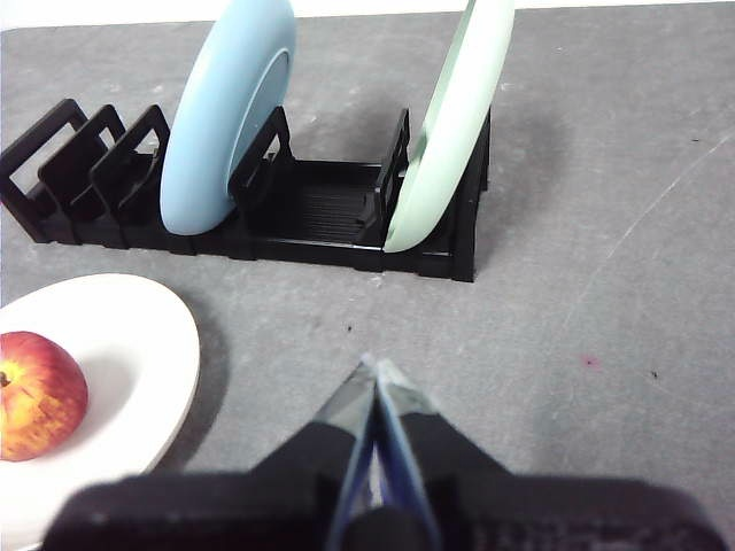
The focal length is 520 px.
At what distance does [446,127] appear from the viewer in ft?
0.870

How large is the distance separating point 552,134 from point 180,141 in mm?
338

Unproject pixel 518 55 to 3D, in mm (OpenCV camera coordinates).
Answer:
(162, -250, 594)

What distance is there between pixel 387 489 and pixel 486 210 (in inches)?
13.89

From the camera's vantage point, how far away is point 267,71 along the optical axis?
0.345m

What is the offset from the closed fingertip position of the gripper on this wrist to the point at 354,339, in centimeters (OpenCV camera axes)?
(-1.6, 2.0, 22.9)

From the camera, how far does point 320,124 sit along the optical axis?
0.555m

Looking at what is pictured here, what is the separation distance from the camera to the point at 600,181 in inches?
17.16

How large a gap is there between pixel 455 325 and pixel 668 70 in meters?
0.386

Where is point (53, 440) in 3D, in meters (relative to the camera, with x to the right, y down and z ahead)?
(-0.189, 0.098, 0.304)

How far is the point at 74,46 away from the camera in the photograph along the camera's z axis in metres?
0.786

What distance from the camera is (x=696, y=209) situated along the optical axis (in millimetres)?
400

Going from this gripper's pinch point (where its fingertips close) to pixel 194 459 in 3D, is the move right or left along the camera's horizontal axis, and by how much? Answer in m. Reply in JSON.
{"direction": "left", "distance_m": 0.112}

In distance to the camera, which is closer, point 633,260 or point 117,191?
point 633,260

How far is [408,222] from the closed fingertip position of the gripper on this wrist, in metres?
0.181

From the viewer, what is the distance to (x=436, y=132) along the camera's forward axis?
0.871 feet

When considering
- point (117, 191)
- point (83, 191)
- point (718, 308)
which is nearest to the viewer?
point (718, 308)

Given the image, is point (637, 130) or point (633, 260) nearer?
point (633, 260)

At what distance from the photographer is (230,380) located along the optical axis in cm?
35.5

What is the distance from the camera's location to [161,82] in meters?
0.666

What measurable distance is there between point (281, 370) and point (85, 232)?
0.785 ft

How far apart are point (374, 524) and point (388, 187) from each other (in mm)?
348

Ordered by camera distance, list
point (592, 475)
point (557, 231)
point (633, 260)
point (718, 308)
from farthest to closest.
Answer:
point (557, 231)
point (633, 260)
point (718, 308)
point (592, 475)

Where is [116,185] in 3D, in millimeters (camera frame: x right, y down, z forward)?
(-216, -74, 433)

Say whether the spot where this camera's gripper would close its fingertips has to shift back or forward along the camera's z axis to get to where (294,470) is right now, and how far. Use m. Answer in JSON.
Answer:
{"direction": "back", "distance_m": 0.056}

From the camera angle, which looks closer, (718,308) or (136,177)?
(718,308)

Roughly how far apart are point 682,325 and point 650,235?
0.270 feet
